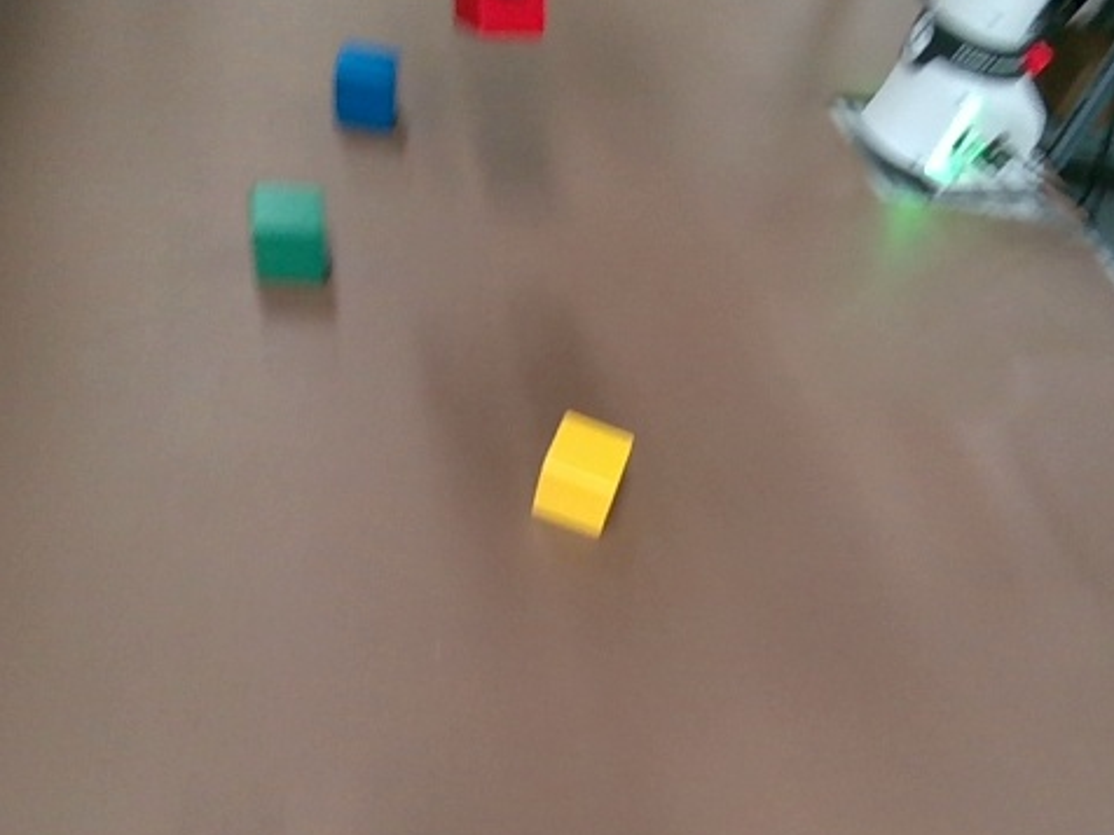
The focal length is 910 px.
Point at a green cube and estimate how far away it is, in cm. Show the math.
Location: (291, 244)
Edges: (290, 183), (290, 284)
Size in pixels = 284 - 183 = 101 px
Physical size ~ 7.1 cm
Depth = focal length * physical size / size in pixels = 910 * 7.1 / 101 = 64.0 cm
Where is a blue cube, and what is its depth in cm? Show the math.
Location: (363, 64)
Edges: (335, 87), (396, 87)
Size in pixels = 396 - 335 = 61 px
Physical size ~ 5.2 cm
Depth = focal length * physical size / size in pixels = 910 * 5.2 / 61 = 77.6 cm
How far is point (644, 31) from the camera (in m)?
1.07
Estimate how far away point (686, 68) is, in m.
1.04
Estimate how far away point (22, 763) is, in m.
0.46
